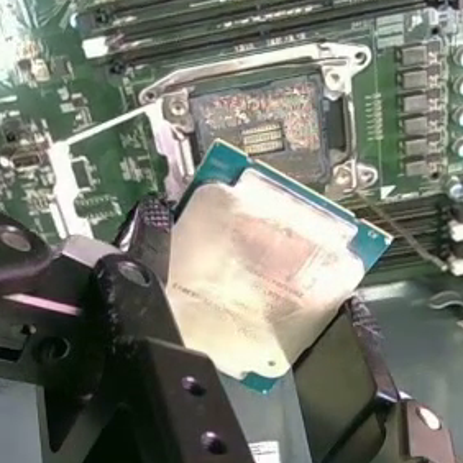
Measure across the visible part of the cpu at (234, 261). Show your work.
True size: about 4.2 cm
Edges: (172, 226), (332, 317)
Size in pixels = sqrt((332 - 172)^2 + (317 - 226)^2) = 184 px
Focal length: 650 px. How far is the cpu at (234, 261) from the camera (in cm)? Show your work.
Depth = focal length * true size / size in pixels = 650 * 4.2 / 184 = 14.8 cm
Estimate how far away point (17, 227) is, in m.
0.106
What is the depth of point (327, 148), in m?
0.301
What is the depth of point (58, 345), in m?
0.109
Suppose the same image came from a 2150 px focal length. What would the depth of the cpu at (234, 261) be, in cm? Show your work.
Depth = focal length * true size / size in pixels = 2150 * 4.2 / 184 = 49.1 cm
